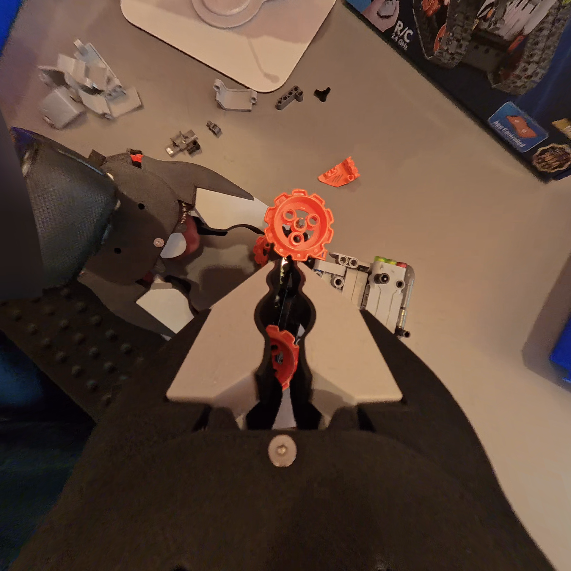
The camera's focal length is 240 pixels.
Which would the camera see as farther away: the spot at [73, 398] or the spot at [109, 134]?
spot at [109, 134]
Which would the camera see as farther away: the spot at [479, 227] or the spot at [28, 462]?
spot at [479, 227]
Tell me the distance from the viewpoint to the spot at [502, 276]. I need it in centimetres. Leave out the unit.
26.0
